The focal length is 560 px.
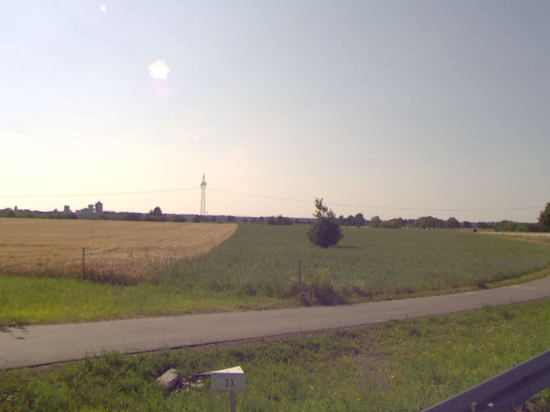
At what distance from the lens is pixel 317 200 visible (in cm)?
7727

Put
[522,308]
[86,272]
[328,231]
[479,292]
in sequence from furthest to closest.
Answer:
[328,231] → [479,292] → [86,272] → [522,308]

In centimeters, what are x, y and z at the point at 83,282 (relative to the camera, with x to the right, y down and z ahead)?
(-641, 249, 1854)

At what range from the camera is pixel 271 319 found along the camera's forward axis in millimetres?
12390

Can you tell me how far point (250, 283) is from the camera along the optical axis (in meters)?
17.8

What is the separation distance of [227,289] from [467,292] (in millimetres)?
10681

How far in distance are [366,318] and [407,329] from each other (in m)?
1.28

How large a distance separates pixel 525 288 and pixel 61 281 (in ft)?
66.8

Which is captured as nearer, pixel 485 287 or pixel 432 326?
pixel 432 326

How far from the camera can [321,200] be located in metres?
76.9

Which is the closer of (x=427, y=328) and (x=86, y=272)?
(x=427, y=328)

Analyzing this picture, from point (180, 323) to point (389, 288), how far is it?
464 inches

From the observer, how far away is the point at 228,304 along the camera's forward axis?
1478 cm

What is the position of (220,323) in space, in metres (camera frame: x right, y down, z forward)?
(-1.11, 2.33, 11.42)

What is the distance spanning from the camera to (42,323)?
34.4 ft

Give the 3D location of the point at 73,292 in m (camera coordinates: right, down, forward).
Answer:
(-5.69, 2.36, 15.57)

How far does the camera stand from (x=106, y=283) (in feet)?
59.7

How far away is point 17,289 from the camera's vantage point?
15712mm

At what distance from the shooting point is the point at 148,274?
63.7 ft

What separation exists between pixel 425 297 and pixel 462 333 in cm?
830

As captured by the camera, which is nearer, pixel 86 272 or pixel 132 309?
pixel 132 309

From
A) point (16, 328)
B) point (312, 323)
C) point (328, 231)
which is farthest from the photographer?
point (328, 231)

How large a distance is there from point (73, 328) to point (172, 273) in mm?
10239
